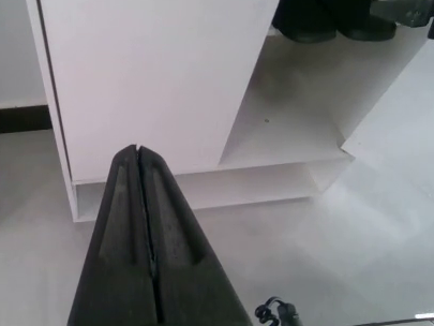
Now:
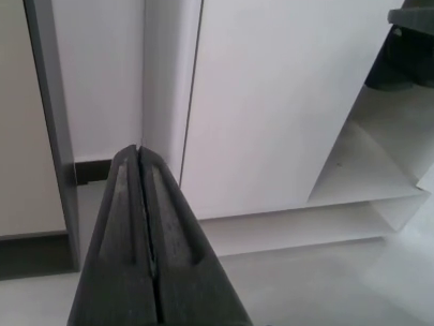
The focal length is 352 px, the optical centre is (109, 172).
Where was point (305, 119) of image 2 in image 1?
[201, 76]
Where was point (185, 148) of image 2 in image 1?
[61, 109]
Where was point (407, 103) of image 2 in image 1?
[346, 52]
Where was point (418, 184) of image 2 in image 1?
[343, 147]
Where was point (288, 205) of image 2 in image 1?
[199, 167]
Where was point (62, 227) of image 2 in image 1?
out of view
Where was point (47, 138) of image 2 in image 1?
out of view
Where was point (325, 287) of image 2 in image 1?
[236, 250]
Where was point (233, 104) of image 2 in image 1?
[105, 59]
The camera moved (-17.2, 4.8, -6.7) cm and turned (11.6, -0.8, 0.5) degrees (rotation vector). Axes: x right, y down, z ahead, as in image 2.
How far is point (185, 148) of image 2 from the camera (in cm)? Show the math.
Match in image 1: (61, 109)
Lens distortion: small
Without the rotation = (61, 109) rotated by (-11.6, 0.8, -0.5) degrees = (66, 181)
Parallax in x = 66 − 185 = -119 px
Pixels from centre = 66 − 109 = -43 px
Depth = (focal length × move right − pixels from centre × move ahead) / parallax = (352 × (-17.2) − (-43) × (-6.7)) / (-119) = (-6054.4 − 288.1) / (-119) = -6342.5 / (-119) = 53.3 cm
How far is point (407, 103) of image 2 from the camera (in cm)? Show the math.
Match in image 1: (346, 52)
Lens distortion: too large to triangulate
Depth by eye ≈ 66.4 cm
